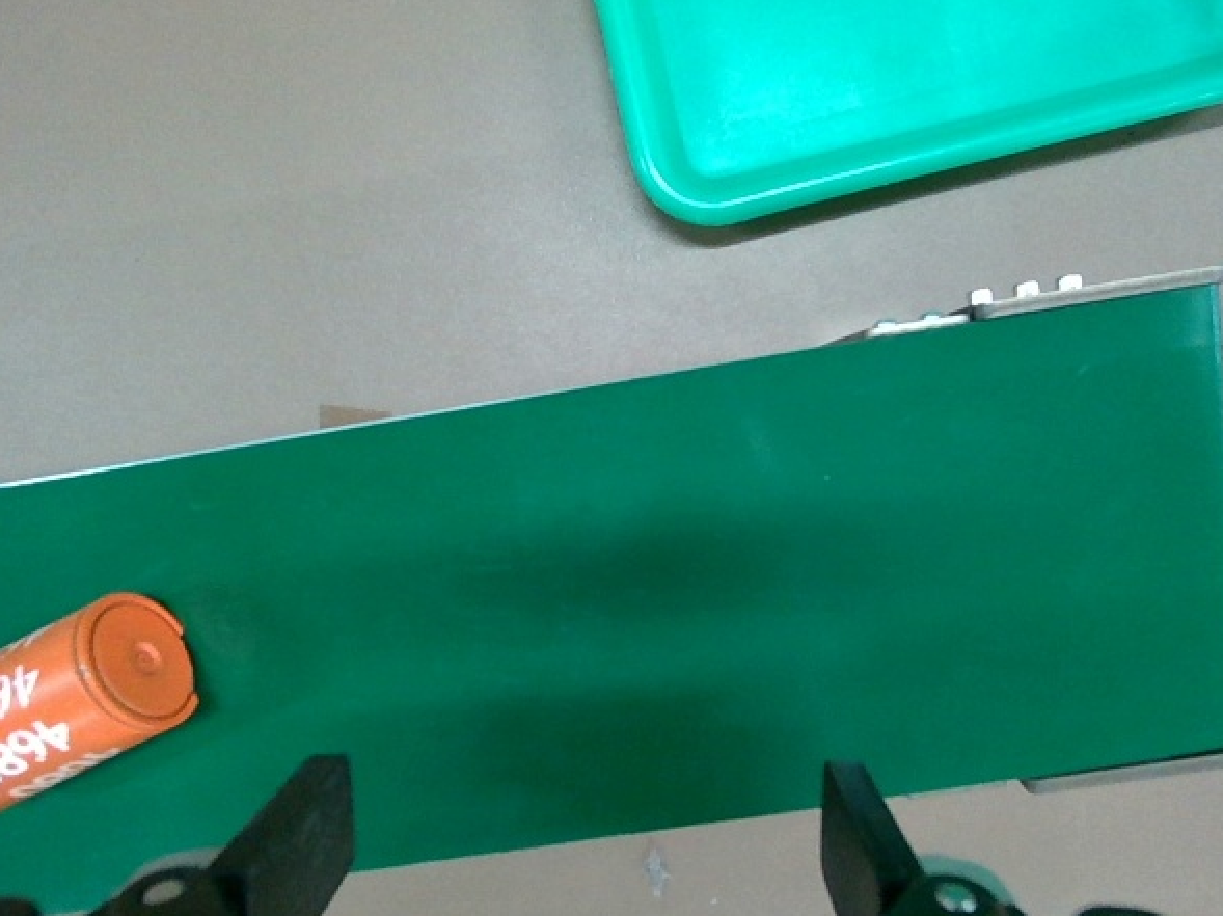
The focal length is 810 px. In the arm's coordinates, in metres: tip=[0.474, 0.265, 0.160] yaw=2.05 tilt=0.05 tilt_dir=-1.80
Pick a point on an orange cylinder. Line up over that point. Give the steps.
Orange cylinder: at (98, 682)
Going straight down, the gripper lands at: (622, 650)
Offset right in the picture ≈ -0.151 m
Offset up in the picture ≈ 0.000 m
Picture right, in the arm's axes = (cos(yaw), sin(yaw)) = (cos(2.05), sin(2.05)) = (-0.461, 0.887)
Picture up, in the arm's axes = (-sin(yaw), cos(yaw)) = (-0.887, -0.461)
Move = offset right × picture right + offset up × picture up = -0.151 × (-0.461, 0.887) + 0.000 × (-0.887, -0.461) = (0.070, -0.134) m
Target = tip + move = (0.474, 0.265) + (0.070, -0.134) = (0.544, 0.131) m
Distance to move = √(0.070² + (-0.134)²) = 0.151 m
Lined up to begin with (within 0.02 m)? 0.151 ≥ 0.02, so no
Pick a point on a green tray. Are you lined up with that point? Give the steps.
Green tray: at (769, 100)
Going straight down, the gripper lands at: (622, 650)
Offset right in the picture ≈ 0.054 m
Offset up in the picture ≈ 0.195 m
Picture right, in the arm's axes = (cos(yaw), sin(yaw)) = (cos(2.05), sin(2.05)) = (-0.461, 0.887)
Picture up, in the arm's axes = (-sin(yaw), cos(yaw)) = (-0.887, -0.461)
Move = offset right × picture right + offset up × picture up = 0.054 × (-0.461, 0.887) + 0.195 × (-0.887, -0.461) = (-0.198, -0.042) m
Target = tip + move = (0.474, 0.265) + (-0.198, -0.042) = (0.276, 0.223) m
Distance to move = √((-0.198)² + (-0.042)²) = 0.202 m
Lined up (within 0.02 m)? 0.202 ≥ 0.02, so no
